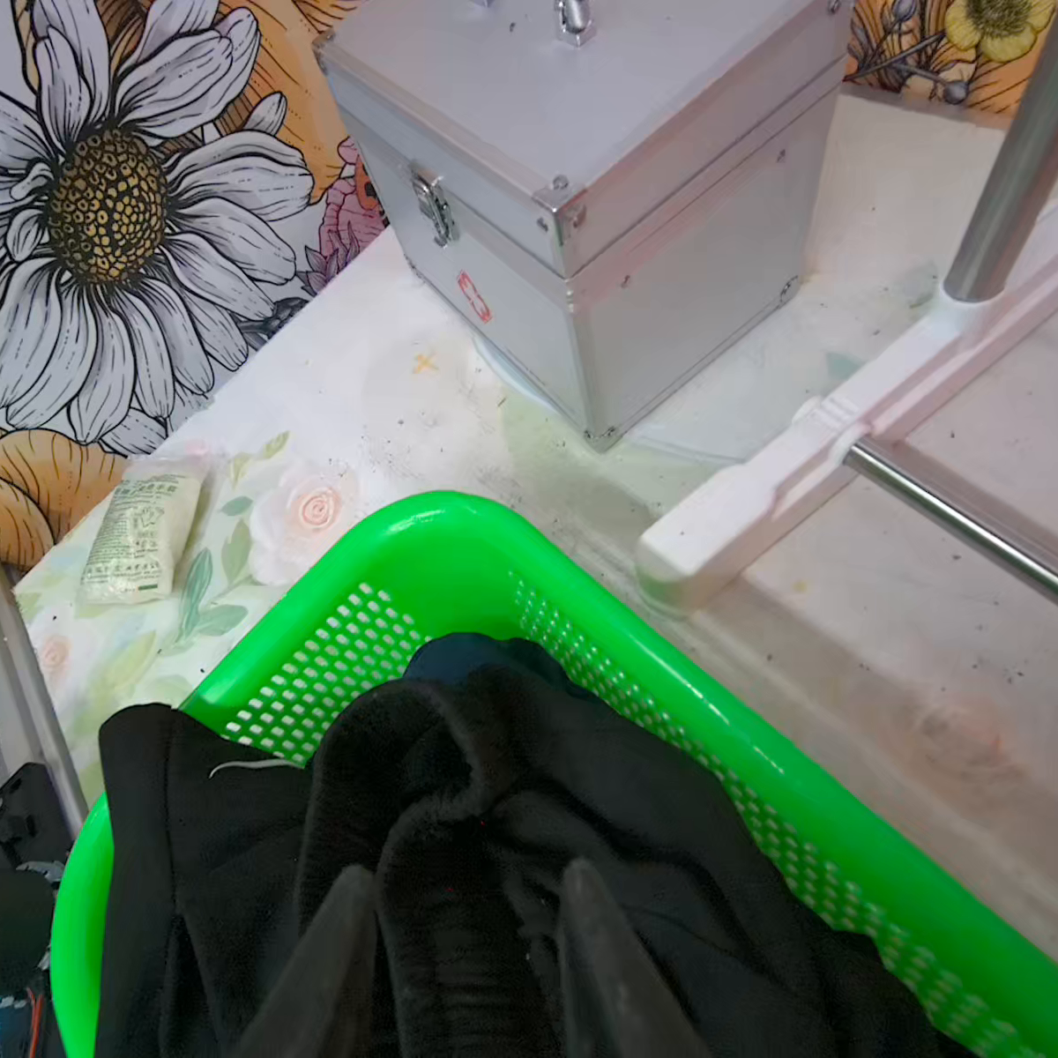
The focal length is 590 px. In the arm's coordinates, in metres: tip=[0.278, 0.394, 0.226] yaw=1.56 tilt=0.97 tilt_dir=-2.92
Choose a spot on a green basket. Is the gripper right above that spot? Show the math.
Green basket: pixel (443, 563)
Going straight down, the gripper lands at: (621, 883)
Error right in the picture ~ -0.063 m
Error up in the picture ~ 0.130 m
Picture right, in the arm's axes = (cos(yaw), sin(yaw)) = (cos(1.56), sin(1.56)) = (0.011, 1.000)
Picture up, in the arm's axes = (-sin(yaw), cos(yaw)) = (-1.000, 0.011)
Move = error right * picture right + error up * picture up = -0.063 * (0.011, 1.000) + 0.130 * (-1.000, 0.011) = (-0.131, -0.062) m
Goal = tip + move = (0.278, 0.394) + (-0.131, -0.062) = (0.147, 0.332) m
Length of the move = sqrt((-0.131)**2 + (-0.062)**2) = 0.145 m
Lined up (within 0.02 m)? 0.145 >= 0.02, so no
